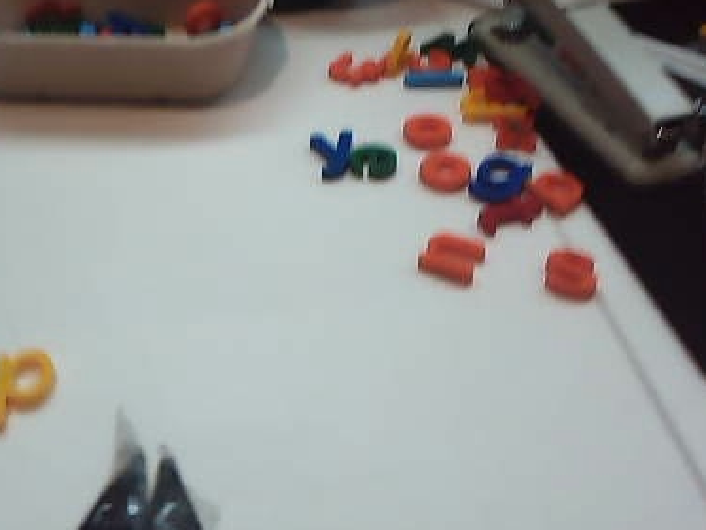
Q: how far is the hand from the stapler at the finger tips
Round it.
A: 40 cm.
